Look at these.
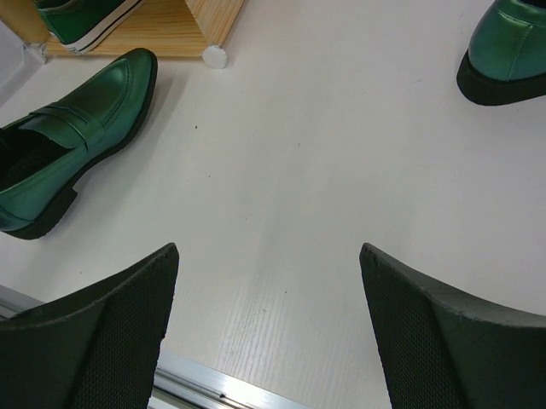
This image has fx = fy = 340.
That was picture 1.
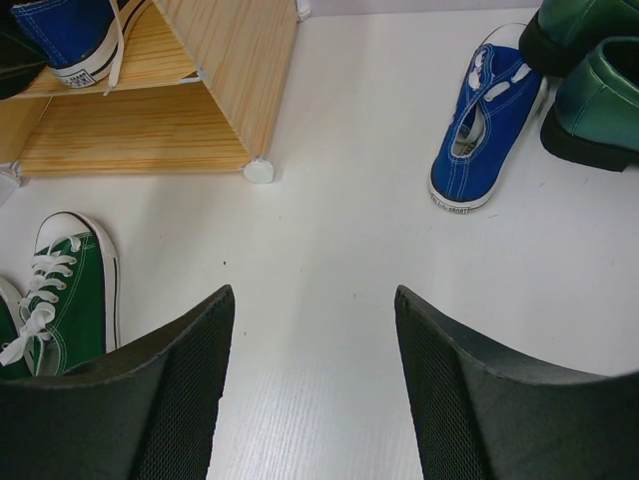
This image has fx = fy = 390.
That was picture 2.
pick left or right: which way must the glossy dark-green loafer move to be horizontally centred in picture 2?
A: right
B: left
B
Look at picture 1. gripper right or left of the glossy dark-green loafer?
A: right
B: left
A
